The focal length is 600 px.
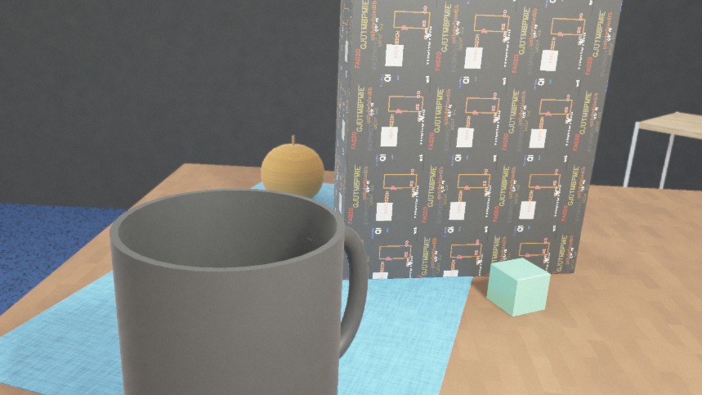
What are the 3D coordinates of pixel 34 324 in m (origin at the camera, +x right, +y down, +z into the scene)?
(-0.198, 0.079, 0.373)

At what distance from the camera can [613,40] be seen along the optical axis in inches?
16.60

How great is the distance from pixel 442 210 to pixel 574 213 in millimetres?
107

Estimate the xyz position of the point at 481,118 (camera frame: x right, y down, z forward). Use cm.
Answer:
(9.3, -5.7, 42.5)

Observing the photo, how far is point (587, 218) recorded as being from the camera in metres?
0.61

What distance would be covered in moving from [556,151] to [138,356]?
1.098 ft

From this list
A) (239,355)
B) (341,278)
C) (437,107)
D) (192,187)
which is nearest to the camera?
(239,355)

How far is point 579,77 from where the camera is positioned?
1.400 ft

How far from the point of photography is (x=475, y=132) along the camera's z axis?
0.43 m

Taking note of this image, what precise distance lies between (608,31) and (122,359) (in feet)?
1.23

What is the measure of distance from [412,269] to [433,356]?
0.11 metres

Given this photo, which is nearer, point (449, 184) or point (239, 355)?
point (239, 355)

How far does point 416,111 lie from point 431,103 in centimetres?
1.2

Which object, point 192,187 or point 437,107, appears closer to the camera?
point 437,107

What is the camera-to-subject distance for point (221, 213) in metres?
0.28

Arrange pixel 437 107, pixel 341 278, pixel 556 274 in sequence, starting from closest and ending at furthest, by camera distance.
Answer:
pixel 341 278 < pixel 437 107 < pixel 556 274

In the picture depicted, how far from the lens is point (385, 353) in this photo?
0.36 m

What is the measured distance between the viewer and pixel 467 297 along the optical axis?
0.43 m

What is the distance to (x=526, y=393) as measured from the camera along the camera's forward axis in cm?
32.7

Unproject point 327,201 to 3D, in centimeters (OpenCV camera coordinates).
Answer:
(-2.5, 0.4, 62.5)

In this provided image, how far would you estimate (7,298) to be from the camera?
7.538ft

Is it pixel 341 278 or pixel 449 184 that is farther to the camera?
pixel 449 184

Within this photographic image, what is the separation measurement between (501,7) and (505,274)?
0.18 m
